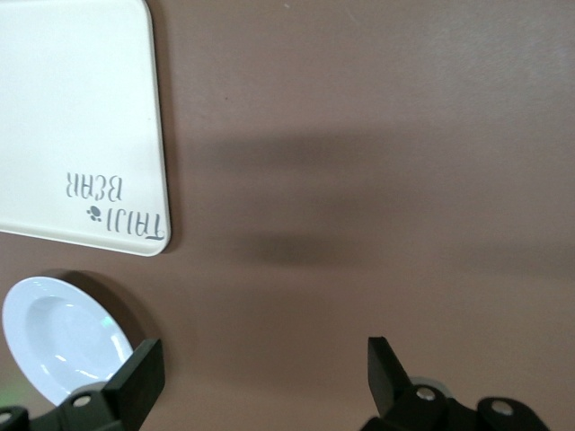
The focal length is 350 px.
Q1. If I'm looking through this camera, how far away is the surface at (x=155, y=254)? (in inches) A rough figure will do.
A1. 16 inches from the camera.

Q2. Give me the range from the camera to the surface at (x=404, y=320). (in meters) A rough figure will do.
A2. Maybe 0.32 meters.

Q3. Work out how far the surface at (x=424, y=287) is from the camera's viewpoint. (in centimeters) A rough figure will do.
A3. That's 31 centimeters.

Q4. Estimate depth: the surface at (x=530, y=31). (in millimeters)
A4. Looks like 234 millimeters.

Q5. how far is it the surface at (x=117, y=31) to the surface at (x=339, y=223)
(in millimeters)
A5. The distance is about 274 millimeters.

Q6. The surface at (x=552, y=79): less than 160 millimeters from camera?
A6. no

